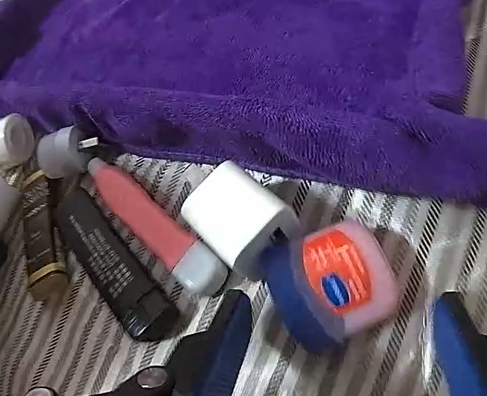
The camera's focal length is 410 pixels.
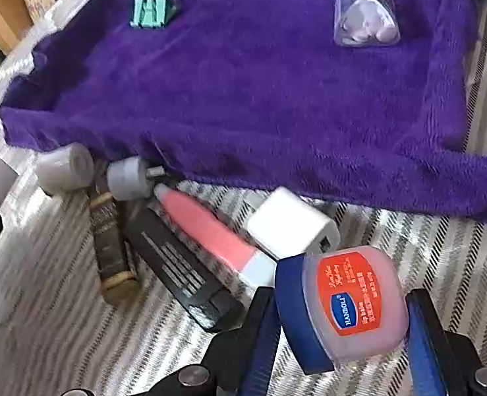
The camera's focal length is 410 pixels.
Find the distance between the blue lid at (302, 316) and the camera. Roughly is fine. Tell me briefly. Looks like 11 centimeters.
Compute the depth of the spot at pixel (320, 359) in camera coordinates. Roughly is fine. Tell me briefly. Approximately 11 centimeters.
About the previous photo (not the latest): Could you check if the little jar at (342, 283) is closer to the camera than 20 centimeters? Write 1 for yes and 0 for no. 1
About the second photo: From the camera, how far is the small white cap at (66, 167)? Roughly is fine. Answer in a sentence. Its depth is about 24 centimeters.
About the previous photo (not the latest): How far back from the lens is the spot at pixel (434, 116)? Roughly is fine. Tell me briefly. Maybe 10 centimeters.
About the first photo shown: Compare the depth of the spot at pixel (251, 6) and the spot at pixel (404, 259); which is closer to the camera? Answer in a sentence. The spot at pixel (404, 259) is closest.
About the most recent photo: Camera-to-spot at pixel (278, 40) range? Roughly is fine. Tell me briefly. Somewhere near 25 centimeters.
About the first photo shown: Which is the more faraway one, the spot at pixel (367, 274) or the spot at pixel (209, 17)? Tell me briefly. Farther: the spot at pixel (209, 17)
